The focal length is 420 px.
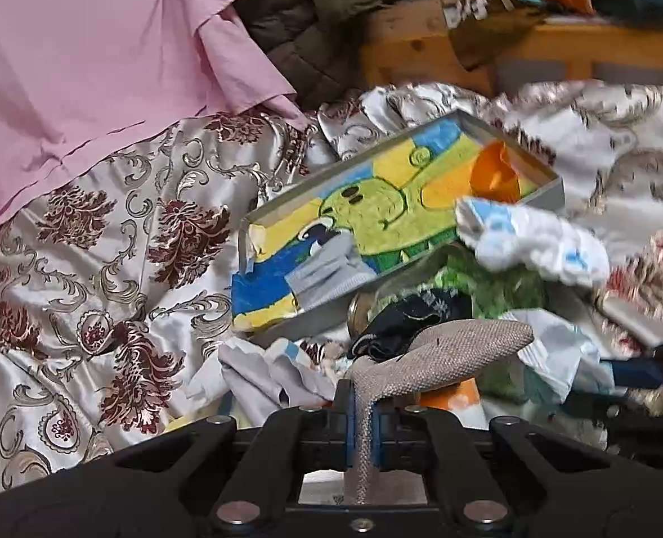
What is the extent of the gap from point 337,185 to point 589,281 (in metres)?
0.393

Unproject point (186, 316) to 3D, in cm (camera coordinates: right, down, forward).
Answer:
(-17.9, 5.7, 49.3)

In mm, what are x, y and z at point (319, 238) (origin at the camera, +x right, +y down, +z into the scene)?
(-15, -38, 527)

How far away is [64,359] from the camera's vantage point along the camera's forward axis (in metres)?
0.478

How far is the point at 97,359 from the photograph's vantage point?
474mm

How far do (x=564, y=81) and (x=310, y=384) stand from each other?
0.569 meters

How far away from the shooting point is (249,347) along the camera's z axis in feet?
1.201

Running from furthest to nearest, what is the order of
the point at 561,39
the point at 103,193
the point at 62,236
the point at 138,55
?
the point at 138,55 → the point at 103,193 → the point at 62,236 → the point at 561,39

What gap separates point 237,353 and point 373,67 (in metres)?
0.736

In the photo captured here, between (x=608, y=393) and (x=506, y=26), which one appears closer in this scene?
(x=608, y=393)

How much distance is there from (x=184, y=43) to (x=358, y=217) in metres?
0.762

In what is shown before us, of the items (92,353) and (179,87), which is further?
(179,87)

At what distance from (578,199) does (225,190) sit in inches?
20.55

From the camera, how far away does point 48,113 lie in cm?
79.4

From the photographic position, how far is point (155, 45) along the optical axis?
3.079ft

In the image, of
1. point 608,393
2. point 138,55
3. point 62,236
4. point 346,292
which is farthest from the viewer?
point 138,55

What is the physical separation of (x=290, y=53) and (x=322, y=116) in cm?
17.4

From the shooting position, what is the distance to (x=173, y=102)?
3.147 feet

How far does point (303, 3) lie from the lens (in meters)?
0.789

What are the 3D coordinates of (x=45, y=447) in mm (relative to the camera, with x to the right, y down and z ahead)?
(-277, 163, 307)

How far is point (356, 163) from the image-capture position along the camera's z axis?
581mm

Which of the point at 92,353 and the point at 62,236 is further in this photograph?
the point at 62,236

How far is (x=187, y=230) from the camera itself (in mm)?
608
